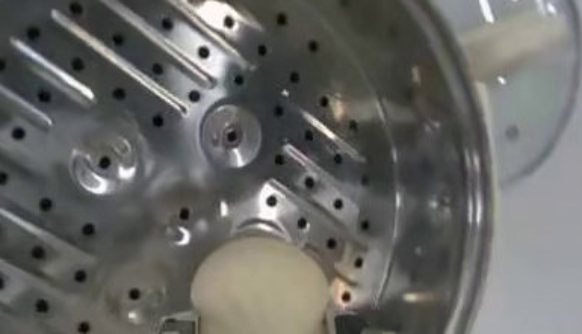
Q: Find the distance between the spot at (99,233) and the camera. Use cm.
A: 25.4 cm
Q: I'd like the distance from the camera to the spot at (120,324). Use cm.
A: 25.7 cm
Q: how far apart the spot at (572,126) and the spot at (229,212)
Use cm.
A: 49.9 cm
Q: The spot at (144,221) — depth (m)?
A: 0.265 m
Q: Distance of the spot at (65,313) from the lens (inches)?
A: 9.6 in
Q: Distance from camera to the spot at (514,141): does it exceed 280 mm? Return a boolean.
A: true
